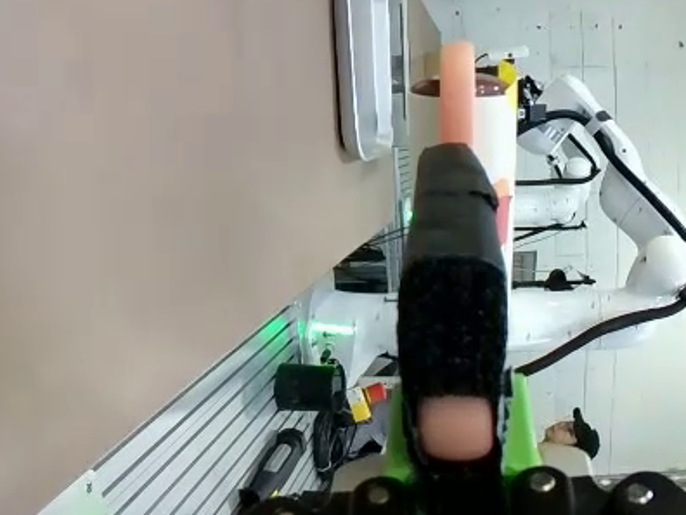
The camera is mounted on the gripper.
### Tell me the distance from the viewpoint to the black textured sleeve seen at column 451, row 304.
approximately 3.9 in

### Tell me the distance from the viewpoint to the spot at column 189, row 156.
approximately 18.4 in

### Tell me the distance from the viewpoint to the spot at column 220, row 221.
approximately 20.5 in

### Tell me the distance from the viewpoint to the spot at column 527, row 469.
approximately 4.3 in

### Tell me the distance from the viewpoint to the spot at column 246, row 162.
approximately 22.7 in

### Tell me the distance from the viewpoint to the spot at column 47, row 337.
approximately 12.2 in

